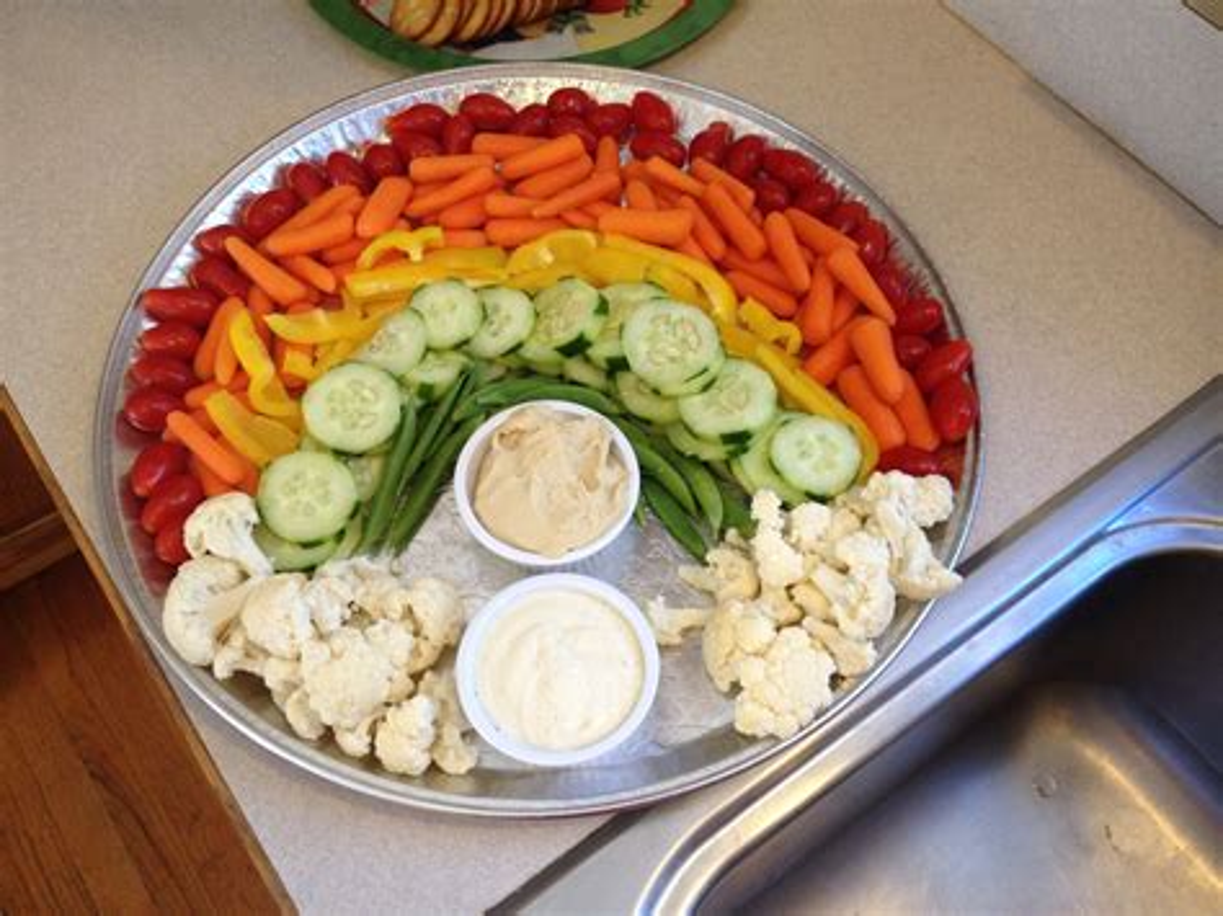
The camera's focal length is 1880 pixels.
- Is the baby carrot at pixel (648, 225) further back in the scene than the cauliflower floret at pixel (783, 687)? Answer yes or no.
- yes
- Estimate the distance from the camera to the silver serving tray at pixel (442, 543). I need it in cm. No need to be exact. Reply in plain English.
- Roughly 100 cm from the viewpoint.
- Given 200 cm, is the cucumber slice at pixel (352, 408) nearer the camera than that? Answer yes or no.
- yes
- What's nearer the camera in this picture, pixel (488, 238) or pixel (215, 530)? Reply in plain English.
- Looks like pixel (215, 530).
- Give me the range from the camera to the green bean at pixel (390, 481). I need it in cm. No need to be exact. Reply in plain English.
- The depth is 99 cm.
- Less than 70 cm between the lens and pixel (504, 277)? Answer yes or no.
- no
